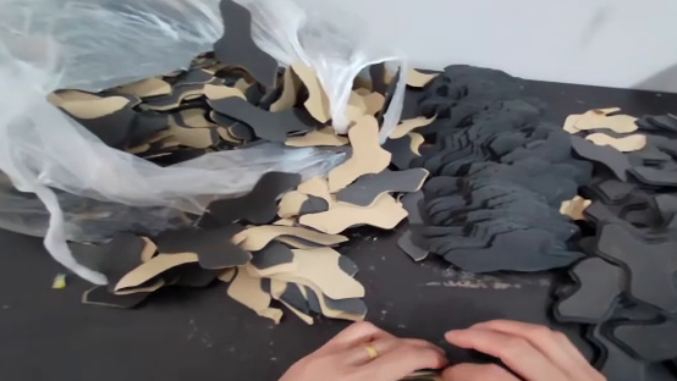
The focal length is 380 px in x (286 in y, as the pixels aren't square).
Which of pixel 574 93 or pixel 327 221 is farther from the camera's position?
pixel 574 93

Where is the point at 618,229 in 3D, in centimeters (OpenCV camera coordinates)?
(22.9, 4.1, 27.5)

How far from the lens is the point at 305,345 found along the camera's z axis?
29.4 centimetres

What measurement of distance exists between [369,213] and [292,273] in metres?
0.10

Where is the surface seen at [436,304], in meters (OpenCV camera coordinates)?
(0.081, 0.125, 0.301)

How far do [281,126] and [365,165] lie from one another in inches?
3.73

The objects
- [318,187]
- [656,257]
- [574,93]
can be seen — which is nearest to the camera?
[656,257]

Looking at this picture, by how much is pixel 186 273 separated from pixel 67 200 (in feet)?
0.35

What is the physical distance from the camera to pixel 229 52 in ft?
1.29

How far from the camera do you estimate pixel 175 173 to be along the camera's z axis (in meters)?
0.31

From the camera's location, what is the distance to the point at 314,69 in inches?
14.44

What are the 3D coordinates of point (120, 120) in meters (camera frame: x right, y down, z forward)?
(-0.145, -0.062, 0.307)

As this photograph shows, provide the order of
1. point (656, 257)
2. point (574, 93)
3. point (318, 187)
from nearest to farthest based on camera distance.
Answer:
1. point (656, 257)
2. point (318, 187)
3. point (574, 93)

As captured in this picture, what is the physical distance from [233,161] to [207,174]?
0.03 metres

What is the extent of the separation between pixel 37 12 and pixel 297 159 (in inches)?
8.39

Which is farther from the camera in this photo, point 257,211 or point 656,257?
point 257,211

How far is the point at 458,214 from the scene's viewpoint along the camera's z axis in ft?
1.07

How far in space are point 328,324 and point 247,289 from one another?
7.2cm

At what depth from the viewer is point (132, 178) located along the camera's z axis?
29.2 cm

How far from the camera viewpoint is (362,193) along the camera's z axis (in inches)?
13.95

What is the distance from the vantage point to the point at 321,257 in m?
0.32

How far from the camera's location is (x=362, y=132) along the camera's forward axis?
36.1 centimetres

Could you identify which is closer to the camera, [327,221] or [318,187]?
[327,221]
